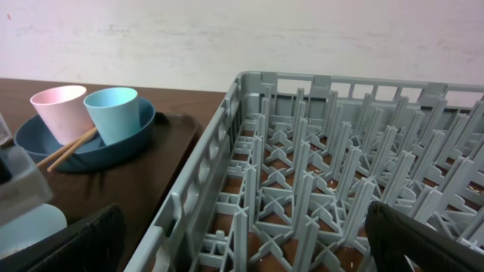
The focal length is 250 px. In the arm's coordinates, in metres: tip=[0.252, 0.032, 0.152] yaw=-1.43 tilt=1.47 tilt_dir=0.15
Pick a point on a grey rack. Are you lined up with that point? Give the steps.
Grey rack: pixel (277, 216)
Where the gripper would land if lowered straight down: below the picture
Error right in the picture ≈ 0.040 m
Error up in the picture ≈ 0.136 m
Picture right, in the arm's axes = (cos(yaw), sin(yaw)) = (cos(-1.43), sin(-1.43)) = (0.140, -0.990)
Picture up, in the arm's axes = (-sin(yaw), cos(yaw)) = (0.990, 0.140)
Move = error right × picture right + error up × picture up = 0.040 × (0.140, -0.990) + 0.136 × (0.990, 0.140) = (0.140, -0.021) m
New position = tip + move = (0.252, 0.032) + (0.140, -0.021) = (0.392, 0.011) m
Length of the move = √(0.140² + (-0.021)²) = 0.142 m
Lined up (within 0.02 m)? 0.142 ≥ 0.02, so no
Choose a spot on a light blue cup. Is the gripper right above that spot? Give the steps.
Light blue cup: pixel (111, 110)
Where the gripper would land if lowered straight down: below the picture
Error right in the picture ≈ -0.186 m
Error up in the picture ≈ 0.251 m
Picture right, in the arm's axes = (cos(yaw), sin(yaw)) = (cos(-1.43), sin(-1.43)) = (0.140, -0.990)
Picture up, in the arm's axes = (-sin(yaw), cos(yaw)) = (0.990, 0.140)
Move = error right × picture right + error up × picture up = -0.186 × (0.140, -0.990) + 0.251 × (0.990, 0.140) = (0.222, 0.219) m
New position = tip + move = (0.252, 0.032) + (0.222, 0.219) = (0.474, 0.251) m
Length of the move = √(0.222² + 0.219²) = 0.312 m
Lined up (within 0.02 m)? 0.312 ≥ 0.02, so no
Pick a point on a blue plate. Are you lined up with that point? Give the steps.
Blue plate: pixel (96, 156)
Where the gripper would land if lowered straight down: below the picture
Error right in the picture ≈ -0.202 m
Error up in the picture ≈ 0.209 m
Picture right, in the arm's axes = (cos(yaw), sin(yaw)) = (cos(-1.43), sin(-1.43)) = (0.140, -0.990)
Picture up, in the arm's axes = (-sin(yaw), cos(yaw)) = (0.990, 0.140)
Move = error right × picture right + error up × picture up = -0.202 × (0.140, -0.990) + 0.209 × (0.990, 0.140) = (0.179, 0.229) m
New position = tip + move = (0.252, 0.032) + (0.179, 0.229) = (0.431, 0.261) m
Length of the move = √(0.179² + 0.229²) = 0.291 m
Lined up (within 0.02 m)? 0.291 ≥ 0.02, so no
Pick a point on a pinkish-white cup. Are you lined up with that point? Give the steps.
Pinkish-white cup: pixel (57, 103)
Where the gripper would land if lowered straight down: below the picture
Error right in the picture ≈ -0.267 m
Error up in the picture ≈ 0.259 m
Picture right, in the arm's axes = (cos(yaw), sin(yaw)) = (cos(-1.43), sin(-1.43)) = (0.140, -0.990)
Picture up, in the arm's axes = (-sin(yaw), cos(yaw)) = (0.990, 0.140)
Move = error right × picture right + error up × picture up = -0.267 × (0.140, -0.990) + 0.259 × (0.990, 0.140) = (0.219, 0.301) m
New position = tip + move = (0.252, 0.032) + (0.219, 0.301) = (0.471, 0.333) m
Length of the move = √(0.219² + 0.301²) = 0.372 m
Lined up (within 0.02 m)? 0.372 ≥ 0.02, so no
